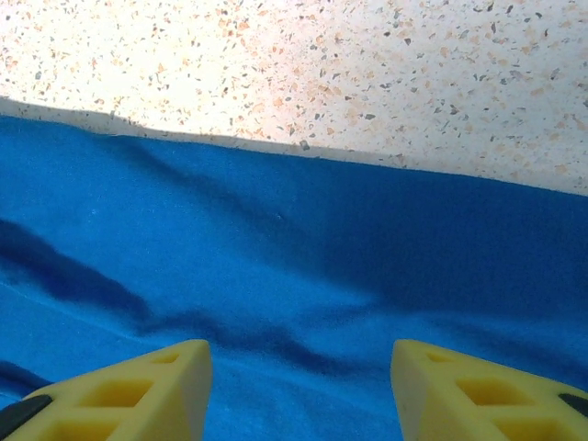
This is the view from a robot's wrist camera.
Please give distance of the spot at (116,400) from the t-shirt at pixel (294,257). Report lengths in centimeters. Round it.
Close to 9 cm.
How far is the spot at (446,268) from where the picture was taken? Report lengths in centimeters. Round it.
I'd estimate 13 cm.
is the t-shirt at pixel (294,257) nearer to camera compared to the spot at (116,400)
no
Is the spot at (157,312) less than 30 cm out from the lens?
yes
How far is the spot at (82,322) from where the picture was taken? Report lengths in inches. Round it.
It's about 7 in away.
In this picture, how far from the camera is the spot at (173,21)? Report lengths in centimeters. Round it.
16 cm.
